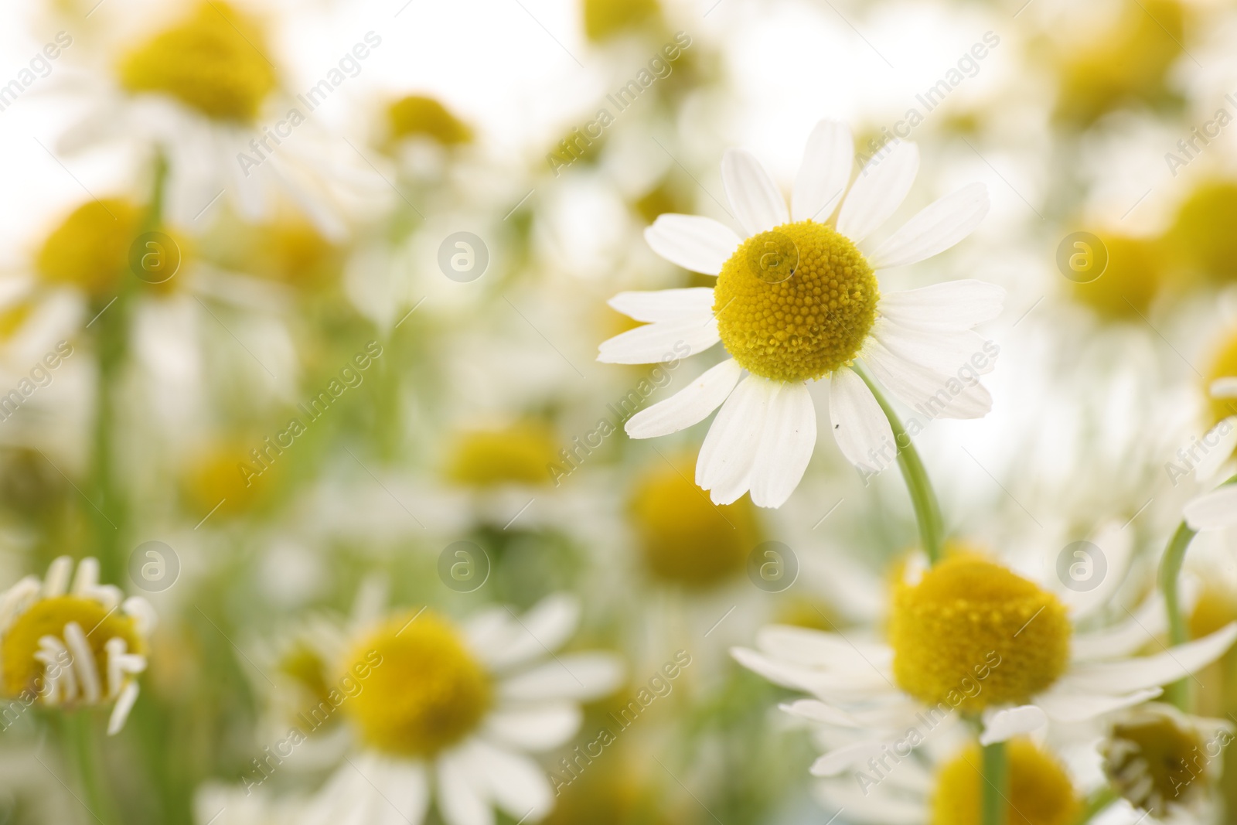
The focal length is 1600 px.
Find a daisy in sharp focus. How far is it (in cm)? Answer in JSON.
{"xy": [809, 317], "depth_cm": 7.6}
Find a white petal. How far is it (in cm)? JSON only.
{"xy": [735, 441], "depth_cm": 7.7}
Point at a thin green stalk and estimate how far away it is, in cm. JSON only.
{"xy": [913, 475], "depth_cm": 7.5}
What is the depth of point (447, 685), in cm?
10.8
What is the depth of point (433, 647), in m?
0.109
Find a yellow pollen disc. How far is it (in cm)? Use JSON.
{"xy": [976, 636], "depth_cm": 8.1}
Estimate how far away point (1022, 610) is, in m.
0.082
